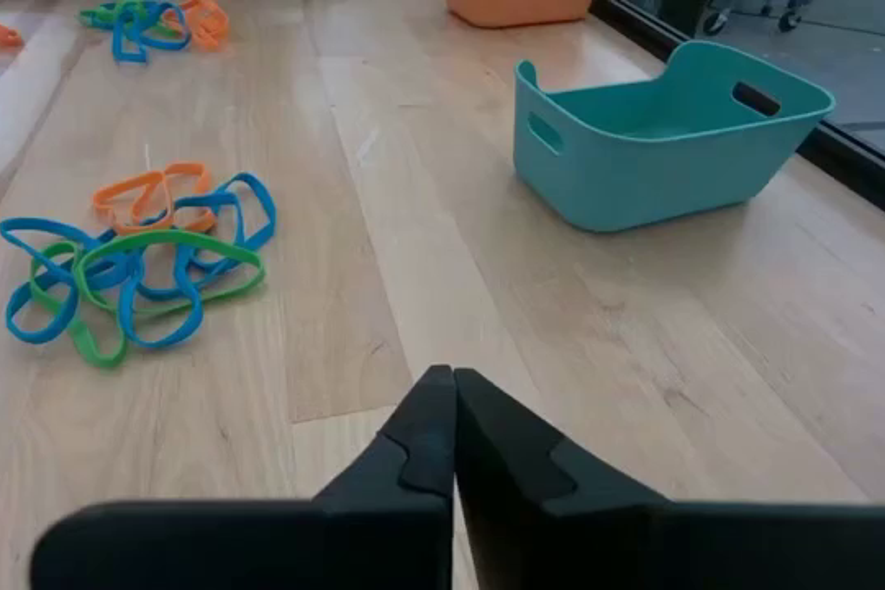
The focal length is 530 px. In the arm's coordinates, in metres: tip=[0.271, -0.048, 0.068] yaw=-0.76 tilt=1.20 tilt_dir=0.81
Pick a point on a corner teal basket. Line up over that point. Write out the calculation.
Corner teal basket: pixel (643, 153)
Spot straight below the gripper: (437, 546)
Error right in the image ≈ 0.094 m
Error up in the image ≈ 0.146 m
Image right, in the arm's axes = (cos(yaw), sin(yaw)) = (cos(-0.76), sin(-0.76)) = (0.725, -0.689)
Image up, in the arm's axes = (-sin(yaw), cos(yaw)) = (0.689, 0.725)
Move = error right × image right + error up × image up = 0.094 × (0.725, -0.689) + 0.146 × (0.689, 0.725) = (0.169, 0.041) m
New position = tip + move = (0.271, -0.048) + (0.169, 0.041) = (0.440, -0.007) m
Length of the move = √(0.169² + 0.041²) = 0.174 m
Lined up before moving (within 0.02 m)? 0.174 ≥ 0.02, so no
